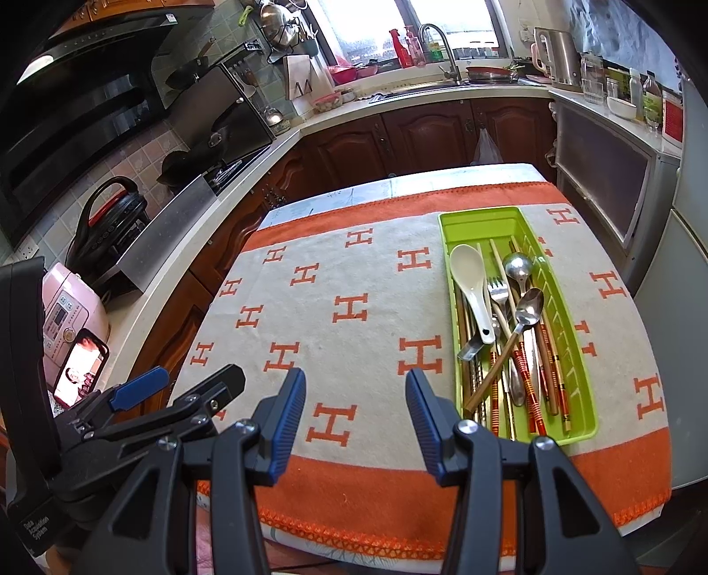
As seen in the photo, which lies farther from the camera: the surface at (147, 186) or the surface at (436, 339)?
The surface at (147, 186).
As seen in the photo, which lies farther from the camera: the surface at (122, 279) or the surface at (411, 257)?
The surface at (122, 279).
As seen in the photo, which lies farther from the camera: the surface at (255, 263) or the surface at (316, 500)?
The surface at (255, 263).
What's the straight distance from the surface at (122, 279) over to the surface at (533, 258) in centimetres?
74.3 centimetres.
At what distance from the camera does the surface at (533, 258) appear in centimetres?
27.1 centimetres.
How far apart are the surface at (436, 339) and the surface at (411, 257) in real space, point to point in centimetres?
14.1 centimetres.
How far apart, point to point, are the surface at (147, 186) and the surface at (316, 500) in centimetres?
124.2 centimetres.
